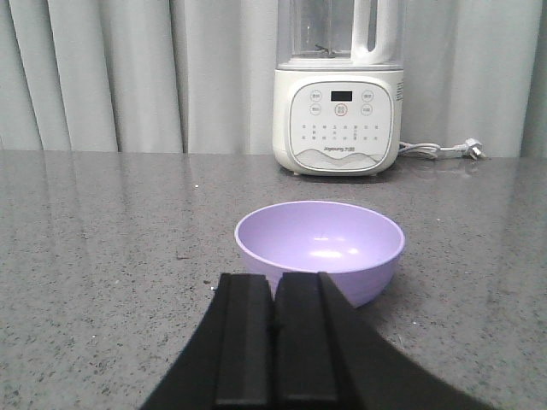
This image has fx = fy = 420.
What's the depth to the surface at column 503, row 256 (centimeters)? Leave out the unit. 42.7
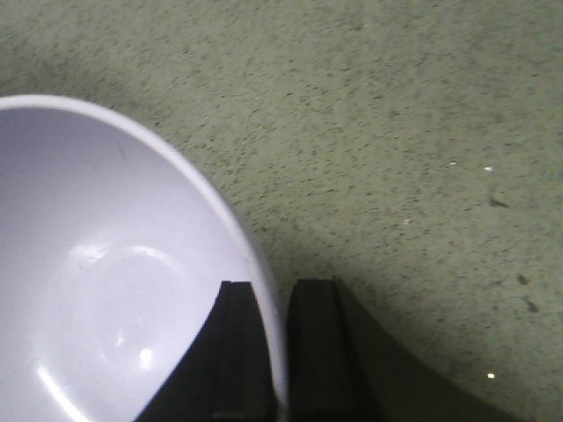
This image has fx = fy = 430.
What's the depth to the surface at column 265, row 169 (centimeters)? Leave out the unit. 35.0
